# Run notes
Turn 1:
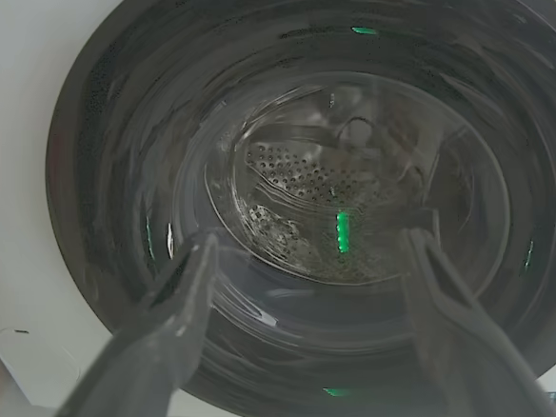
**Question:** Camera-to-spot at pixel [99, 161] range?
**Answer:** Its depth is about 39.6 cm.

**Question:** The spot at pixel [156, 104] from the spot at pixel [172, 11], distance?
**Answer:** They're about 7.2 cm apart.

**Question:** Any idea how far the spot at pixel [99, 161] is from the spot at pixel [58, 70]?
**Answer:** Roughly 8.2 cm in a straight line.

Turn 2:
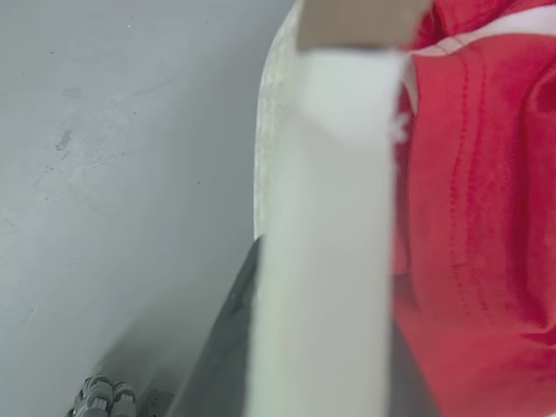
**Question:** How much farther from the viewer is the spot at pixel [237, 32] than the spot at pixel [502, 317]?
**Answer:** Roughly 27.9 cm.

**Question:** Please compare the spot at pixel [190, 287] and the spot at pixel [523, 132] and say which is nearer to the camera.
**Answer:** It's the spot at pixel [523, 132].

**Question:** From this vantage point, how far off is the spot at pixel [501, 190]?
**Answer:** The camera is 13.1 cm from the spot at pixel [501, 190].

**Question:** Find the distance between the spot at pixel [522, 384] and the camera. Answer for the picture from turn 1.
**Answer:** Roughly 6.4 cm.

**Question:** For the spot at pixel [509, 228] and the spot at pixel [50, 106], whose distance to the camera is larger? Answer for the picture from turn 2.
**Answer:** That's the spot at pixel [50, 106].

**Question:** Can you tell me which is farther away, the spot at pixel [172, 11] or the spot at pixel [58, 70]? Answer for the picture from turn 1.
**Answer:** The spot at pixel [58, 70] is deeper.

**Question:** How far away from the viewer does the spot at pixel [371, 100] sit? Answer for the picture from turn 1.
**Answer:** I'd estimate 37.4 cm.

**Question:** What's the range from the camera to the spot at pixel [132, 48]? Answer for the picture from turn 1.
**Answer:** It's 34.1 cm away.

